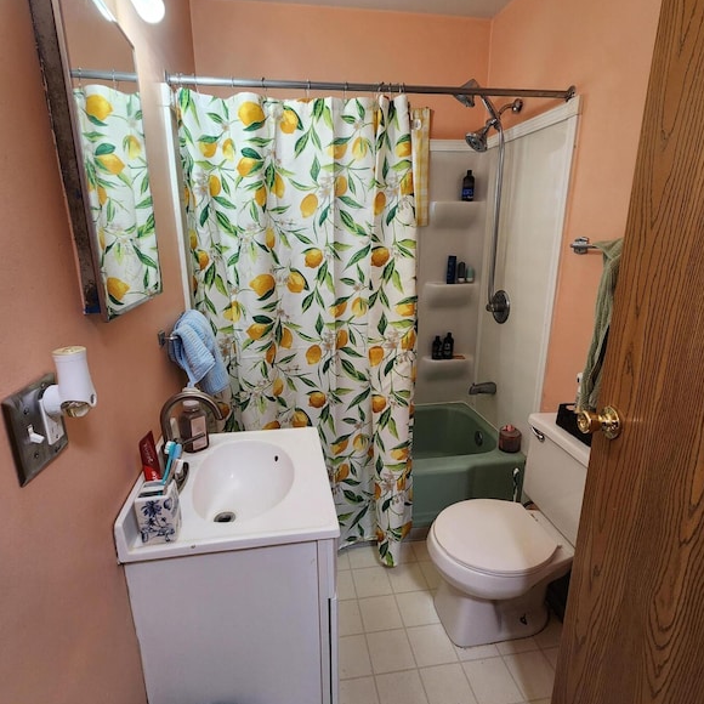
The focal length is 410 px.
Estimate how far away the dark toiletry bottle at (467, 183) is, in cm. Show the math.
Opposite edges: (468, 169), (467, 201)
Actual span: about 18.5 cm
Apparent span = sqrt((468 - 467)^2 + (201 - 169)^2) = 32 px
Depth = focal length * actual span / apparent span = 410 * 18.5 / 32 = 237.0 cm
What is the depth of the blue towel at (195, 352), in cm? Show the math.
Opposite edges: (186, 310), (216, 395)
Actual span: about 29.0 cm
Apparent span = sqrt((216 - 186)^2 + (395 - 310)^2) = 90 px
Depth = focal length * actual span / apparent span = 410 * 29.0 / 90 = 132.1 cm
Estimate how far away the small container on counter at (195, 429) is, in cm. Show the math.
Opposite edges: (190, 399), (195, 452)
Actual span: about 16.3 cm
Apparent span = sqrt((195 - 190)^2 + (452 - 399)^2) = 53 px
Depth = focal length * actual span / apparent span = 410 * 16.3 / 53 = 126.1 cm
